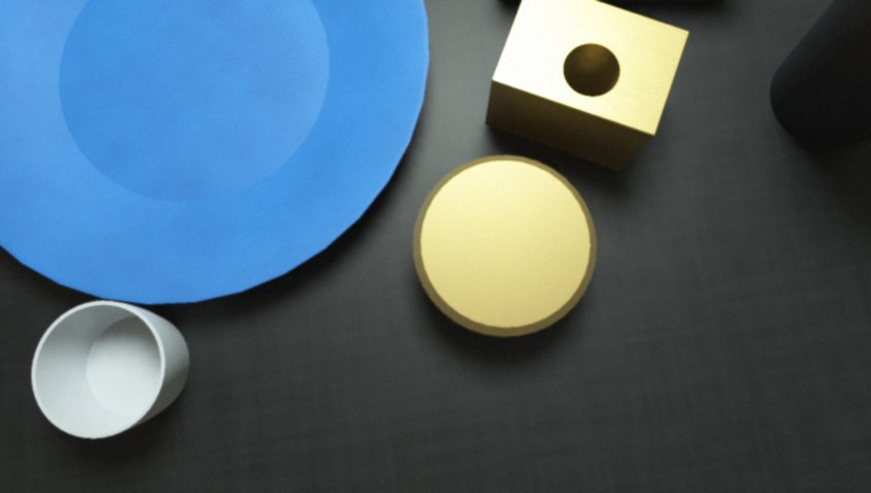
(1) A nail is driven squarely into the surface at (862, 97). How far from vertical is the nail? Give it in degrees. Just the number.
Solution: 83
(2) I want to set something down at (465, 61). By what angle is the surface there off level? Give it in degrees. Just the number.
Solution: 0
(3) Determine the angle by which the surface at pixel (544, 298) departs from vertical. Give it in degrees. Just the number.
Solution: 90
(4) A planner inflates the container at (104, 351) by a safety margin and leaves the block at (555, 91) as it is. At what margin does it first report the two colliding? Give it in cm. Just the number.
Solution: 18.7
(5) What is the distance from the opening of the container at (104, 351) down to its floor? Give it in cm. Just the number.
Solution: 3.3
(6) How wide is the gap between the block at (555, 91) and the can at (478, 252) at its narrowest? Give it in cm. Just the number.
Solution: 2.0
